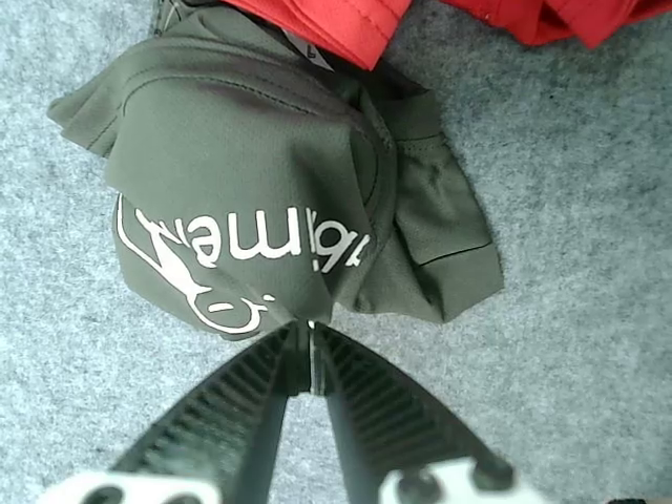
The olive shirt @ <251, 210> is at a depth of 0.13 meters.
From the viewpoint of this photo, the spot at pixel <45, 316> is 0.25 meters away.
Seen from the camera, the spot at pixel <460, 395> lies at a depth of 0.23 meters.
